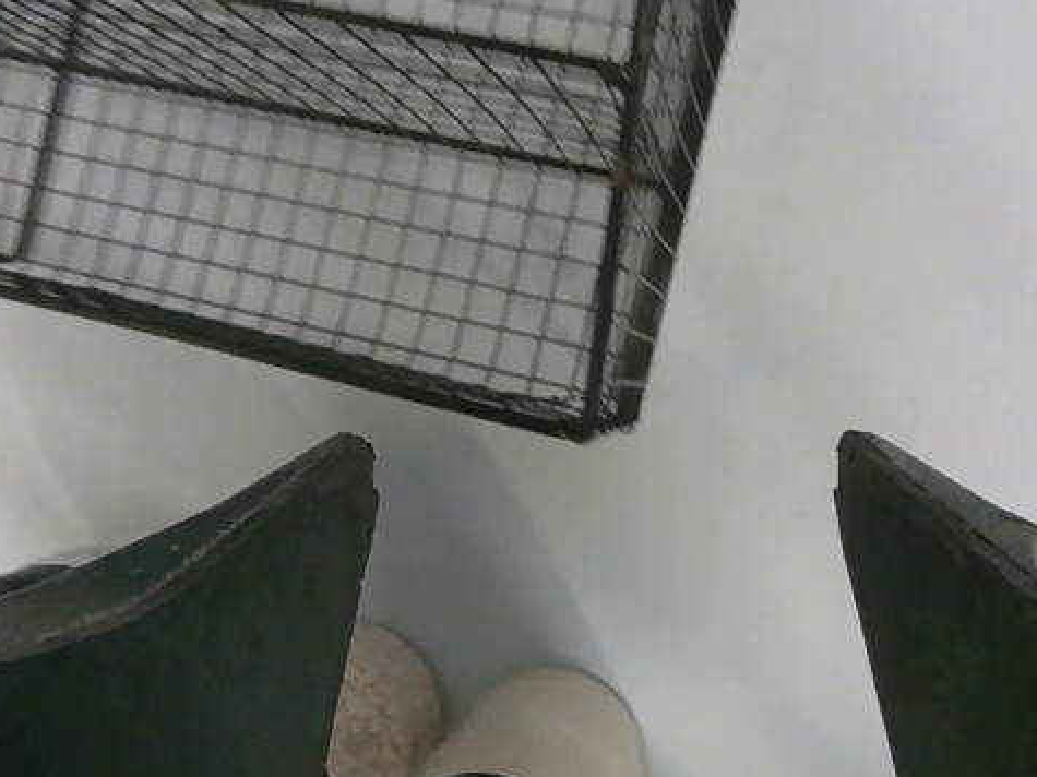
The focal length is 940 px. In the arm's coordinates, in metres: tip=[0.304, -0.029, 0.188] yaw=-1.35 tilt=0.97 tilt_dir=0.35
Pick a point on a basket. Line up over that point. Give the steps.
Basket: pixel (263, 105)
Spot straight below the gripper: (705, 437)
Gap right in the image ~ -0.161 m
Gap up in the image ~ 0.122 m
Image right, in the arm's axes = (cos(yaw), sin(yaw)) = (cos(-1.35), sin(-1.35)) = (0.219, -0.976)
Image up, in the arm's axes = (-sin(yaw), cos(yaw)) = (0.976, 0.219)
Move = gap right * image right + gap up * image up = -0.161 * (0.219, -0.976) + 0.122 * (0.976, 0.219) = (0.084, 0.184) m
Goal = tip + move = (0.304, -0.029) + (0.084, 0.184) = (0.388, 0.155) m
Length of the move = sqrt(0.084**2 + 0.184**2) = 0.202 m
Lined up already (within 0.02 m)? 0.202 >= 0.02, so no
